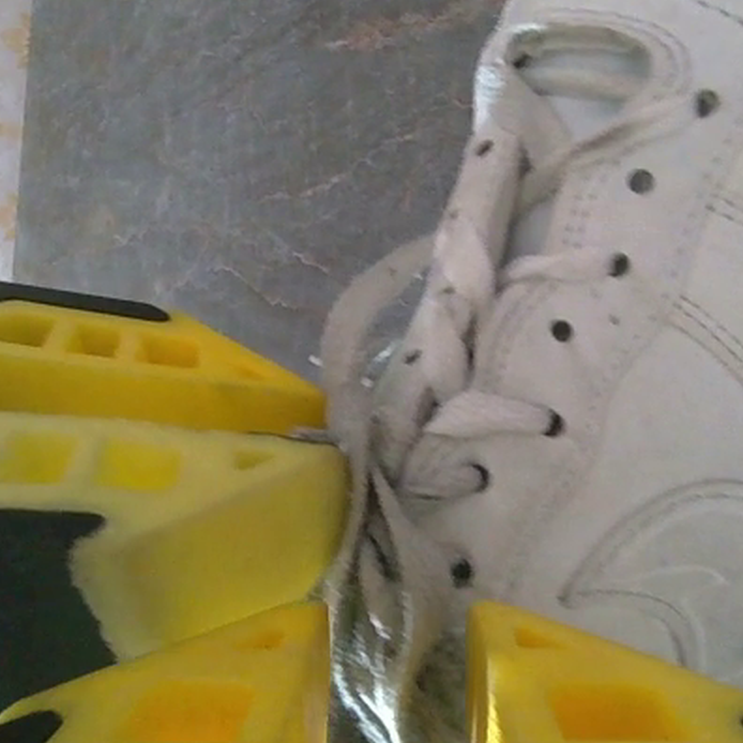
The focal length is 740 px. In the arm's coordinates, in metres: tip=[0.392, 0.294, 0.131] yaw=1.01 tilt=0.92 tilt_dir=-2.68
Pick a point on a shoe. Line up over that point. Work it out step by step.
Shoe: pixel (687, 364)
Going straight down, the gripper lands at: (440, 621)
Offset right in the picture ≈ 0.016 m
Offset up in the picture ≈ 0.033 m
Picture right, in the arm's axes = (cos(yaw), sin(yaw)) = (cos(1.01), sin(1.01)) = (0.532, 0.847)
Picture up, in the arm's axes = (-sin(yaw), cos(yaw)) = (-0.847, 0.532)
Move = offset right × picture right + offset up × picture up = 0.016 × (0.532, 0.847) + 0.033 × (-0.847, 0.532) = (-0.019, 0.031) m
Goal = tip + move = (0.392, 0.294) + (-0.019, 0.031) = (0.373, 0.325) m
Length of the move = √((-0.019)² + 0.031²) = 0.036 m
Lined up before the move (within 0.02 m)? 0.036 ≥ 0.02, so no
